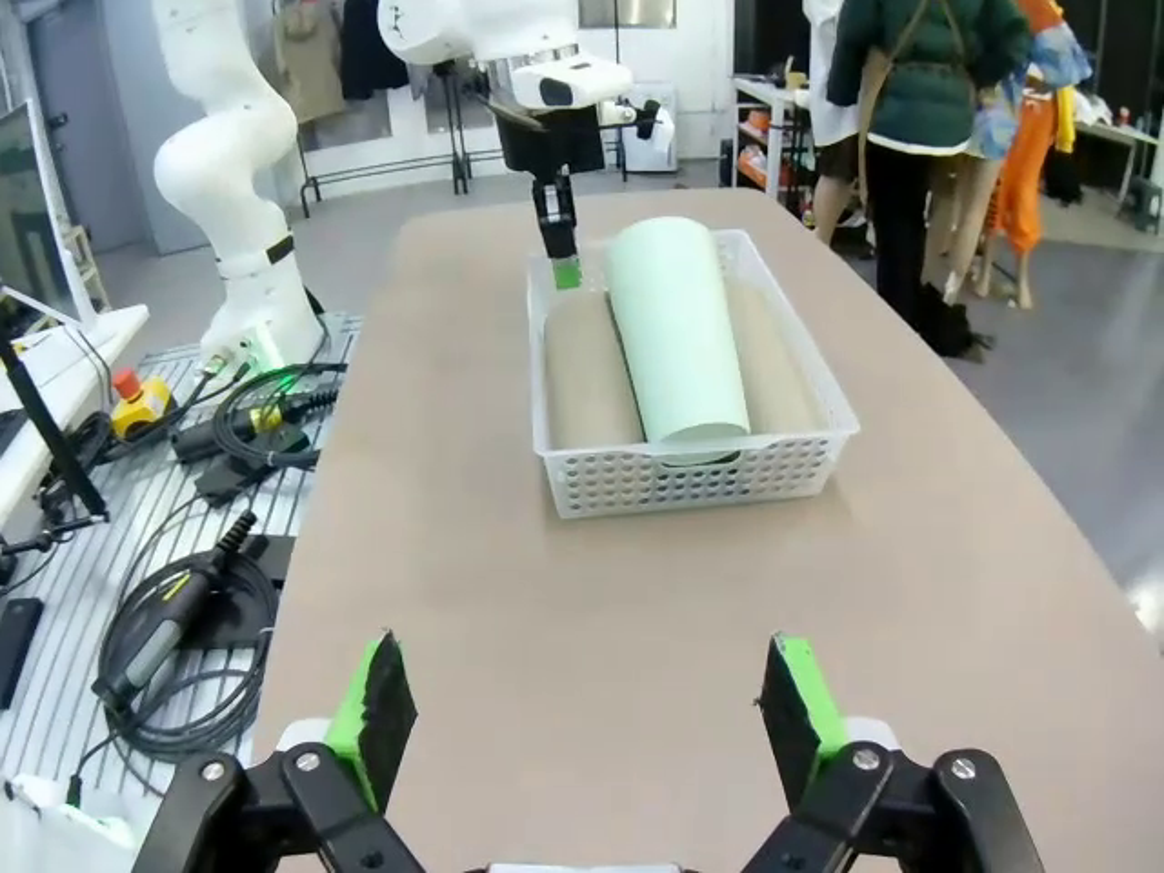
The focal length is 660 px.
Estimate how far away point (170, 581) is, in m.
0.586
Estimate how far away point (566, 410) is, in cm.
44.3
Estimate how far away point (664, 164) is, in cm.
338.6
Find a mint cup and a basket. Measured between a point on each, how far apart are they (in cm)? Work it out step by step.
Mint cup: at (677, 328), depth ≈ 42.0 cm
Basket: at (693, 479), depth ≈ 43.0 cm
Gap across the image ≈ 9.9 cm
Depth gap = 43.0 − 42.0 = 1.0 cm
Straight-line distance = √(gap across the image² + depth gap²) = √(9.9² + 1.0²) = 10.0 cm
